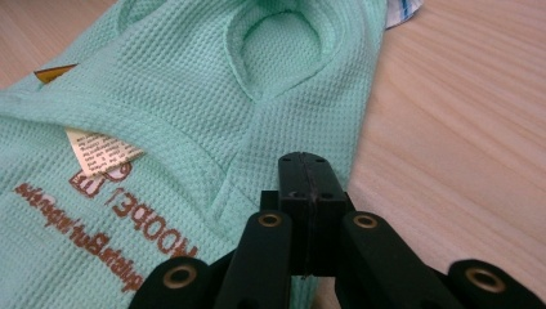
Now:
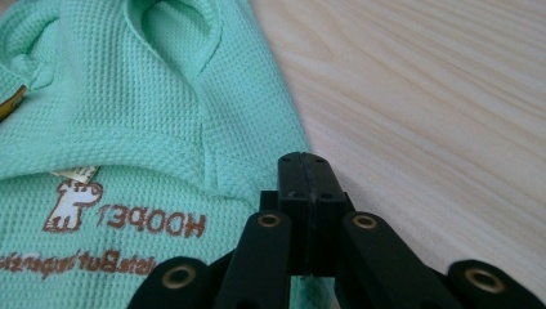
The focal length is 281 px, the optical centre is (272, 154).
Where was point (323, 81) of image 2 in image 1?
[370, 137]
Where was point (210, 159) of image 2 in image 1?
moved
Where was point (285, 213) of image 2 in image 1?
on the gripper
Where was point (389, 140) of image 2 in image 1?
[446, 214]
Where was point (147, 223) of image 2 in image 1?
moved
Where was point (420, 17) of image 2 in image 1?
[476, 68]
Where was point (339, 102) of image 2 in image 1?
[388, 163]
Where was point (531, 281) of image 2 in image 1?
out of view
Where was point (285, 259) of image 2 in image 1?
on the gripper
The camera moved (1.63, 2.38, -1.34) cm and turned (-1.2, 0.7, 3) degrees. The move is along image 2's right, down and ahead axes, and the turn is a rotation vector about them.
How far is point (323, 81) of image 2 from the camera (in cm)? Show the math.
In image 1: (370, 137)
Lens distortion: small
Corrected for the turn = (370, 137) rotated by (1.2, -0.7, -3) degrees = (365, 126)
Parallax in y = 126 - 81 = 45 px
Pixels from centre = 126 - 154 = -28 px
Depth = (focal length * move down - pixels from centre * move ahead) / parallax = (281 * 2.38 - (-28) * (-1.34)) / 45 = (668.78 - 37.52) / 45 = 631.26 / 45 = 14.0 cm
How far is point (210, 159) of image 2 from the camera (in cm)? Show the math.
In image 1: it moved, so can't triangulate
Estimated depth ≈ 9.6 cm
